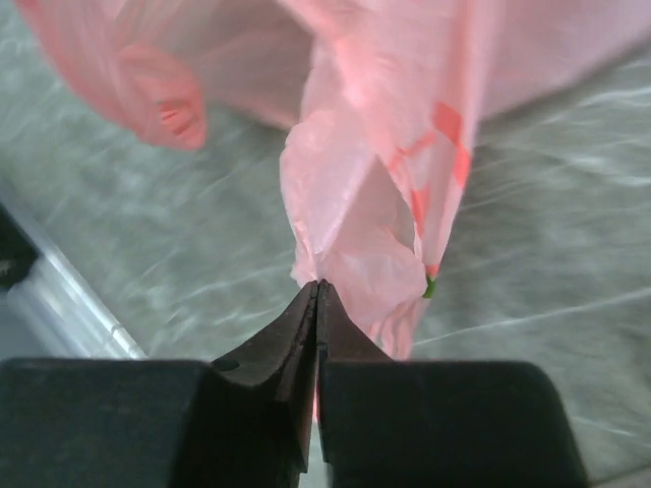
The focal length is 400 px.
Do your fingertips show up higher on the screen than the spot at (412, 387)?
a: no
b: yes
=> b
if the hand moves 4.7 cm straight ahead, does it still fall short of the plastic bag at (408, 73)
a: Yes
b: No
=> a
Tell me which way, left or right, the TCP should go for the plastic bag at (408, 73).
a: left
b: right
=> b
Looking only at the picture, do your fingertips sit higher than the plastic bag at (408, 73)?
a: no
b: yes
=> a
